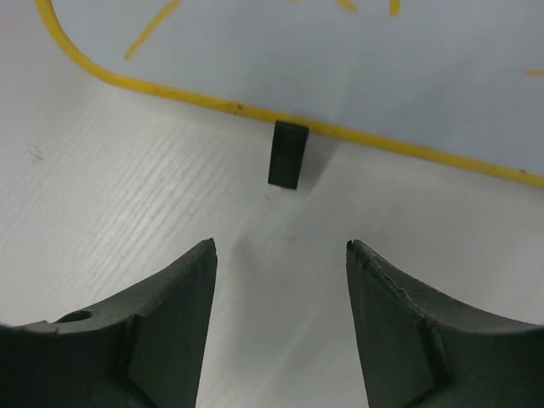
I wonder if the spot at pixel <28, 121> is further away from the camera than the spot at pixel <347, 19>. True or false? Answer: true
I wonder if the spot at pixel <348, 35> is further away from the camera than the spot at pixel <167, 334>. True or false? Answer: true
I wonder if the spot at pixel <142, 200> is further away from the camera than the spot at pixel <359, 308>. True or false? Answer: true
